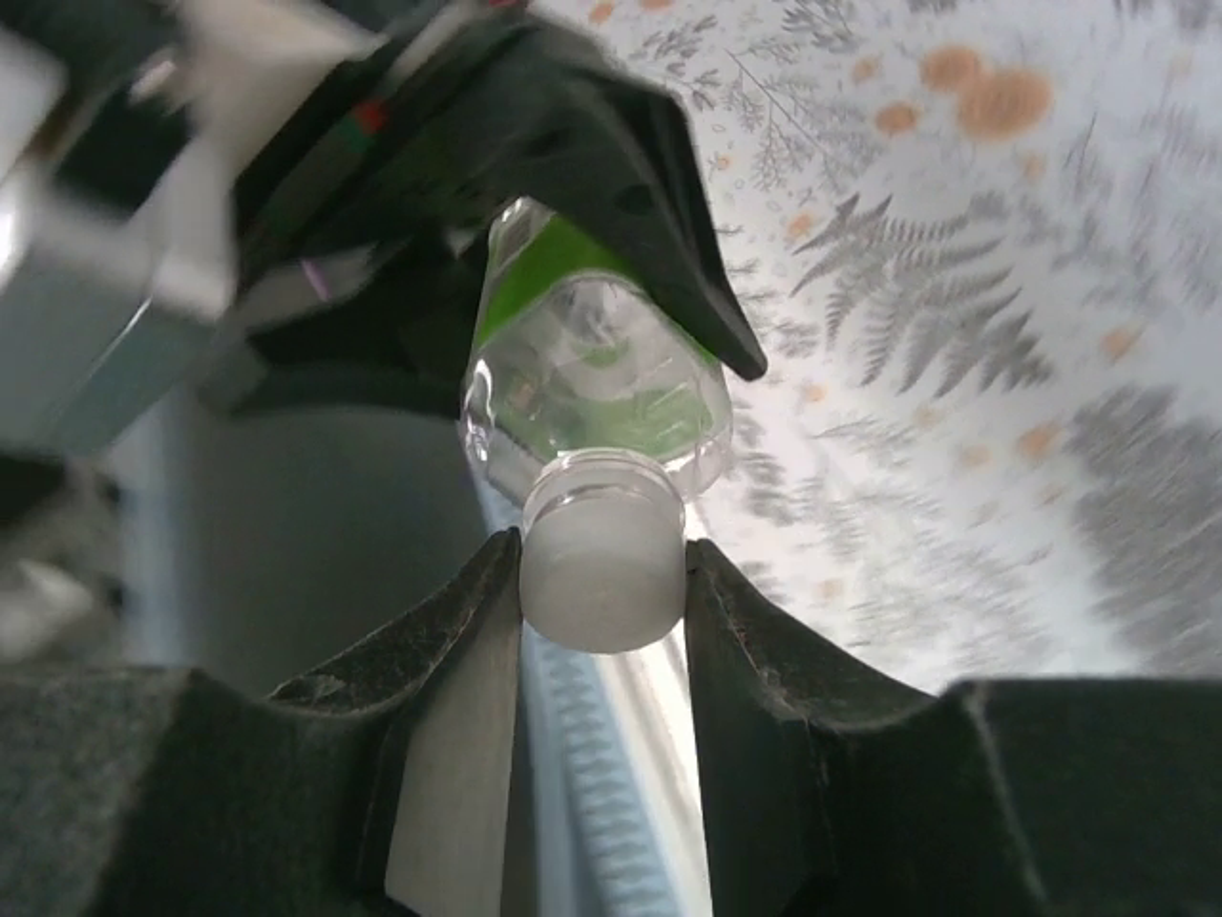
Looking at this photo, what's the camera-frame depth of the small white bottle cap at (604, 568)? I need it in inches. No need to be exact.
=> 5 in
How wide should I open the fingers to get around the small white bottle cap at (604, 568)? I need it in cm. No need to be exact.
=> 3 cm
